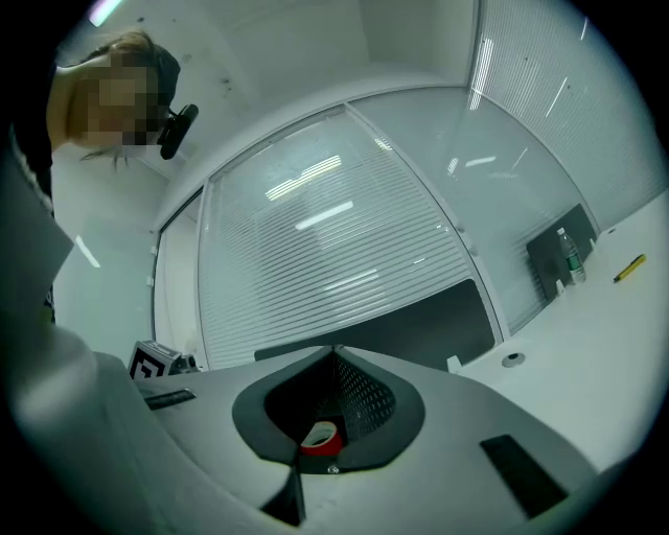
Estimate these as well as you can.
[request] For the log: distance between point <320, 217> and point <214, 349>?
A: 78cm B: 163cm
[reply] A
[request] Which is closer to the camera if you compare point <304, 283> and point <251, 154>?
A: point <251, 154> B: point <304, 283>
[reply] B
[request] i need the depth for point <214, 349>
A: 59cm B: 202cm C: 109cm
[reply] A
